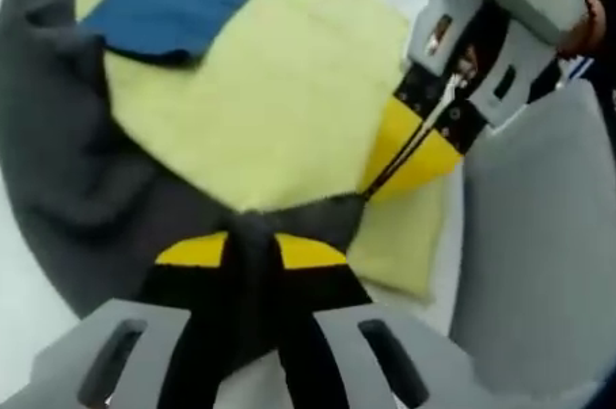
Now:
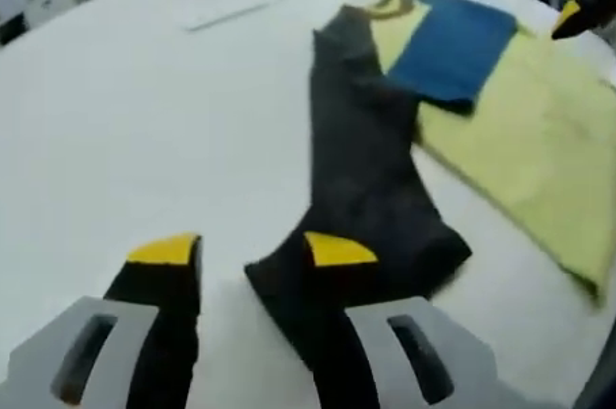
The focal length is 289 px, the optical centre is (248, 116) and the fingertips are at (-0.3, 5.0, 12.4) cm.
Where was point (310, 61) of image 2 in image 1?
out of view
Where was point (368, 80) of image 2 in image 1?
[47, 34]
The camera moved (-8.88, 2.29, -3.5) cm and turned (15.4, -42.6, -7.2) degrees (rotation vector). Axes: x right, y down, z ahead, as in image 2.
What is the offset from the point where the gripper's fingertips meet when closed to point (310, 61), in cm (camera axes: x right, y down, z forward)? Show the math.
Match in image 1: out of view, so can't triangulate
Depth by eye ≈ 28.3 cm
Right of the camera ≈ 6.2 cm
Down from the camera ≈ -5.5 cm
From the fingertips = (right, down, depth) - fingertips = (6.2, -5.5, 28.3) - (-0.3, 5.0, 12.4) = (6.5, -10.5, 15.9) cm
Would closing now pinch that exact spot? no
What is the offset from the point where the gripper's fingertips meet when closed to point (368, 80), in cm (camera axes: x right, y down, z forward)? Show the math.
Match in image 1: (47, 34)
Lens distortion: too large to triangulate
Depth by eye ≈ 22.9 cm
Right of the camera ≈ 10.2 cm
Down from the camera ≈ -3.1 cm
From the fingertips = (right, down, depth) - fingertips = (10.2, -3.1, 22.9) - (-0.3, 5.0, 12.4) = (10.5, -8.1, 10.5) cm
Would closing now pinch that exact spot? no
